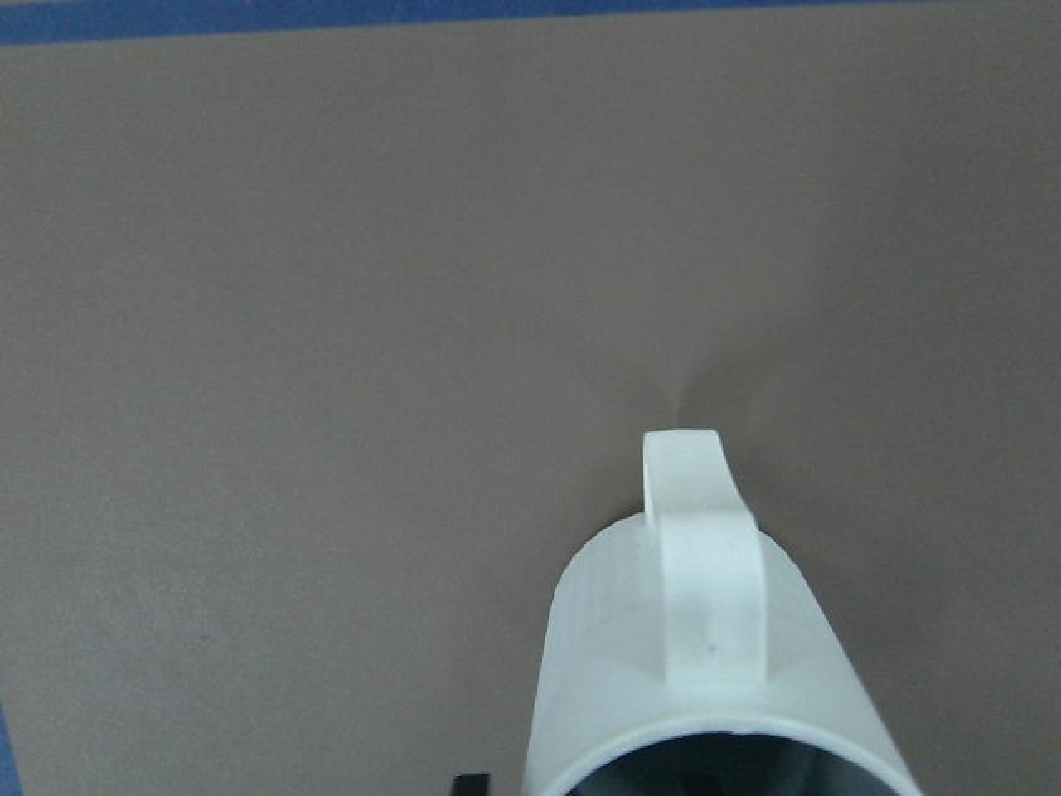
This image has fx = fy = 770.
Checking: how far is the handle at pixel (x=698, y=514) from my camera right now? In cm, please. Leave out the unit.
14.7
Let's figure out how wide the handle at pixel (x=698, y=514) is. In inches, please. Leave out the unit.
0.7
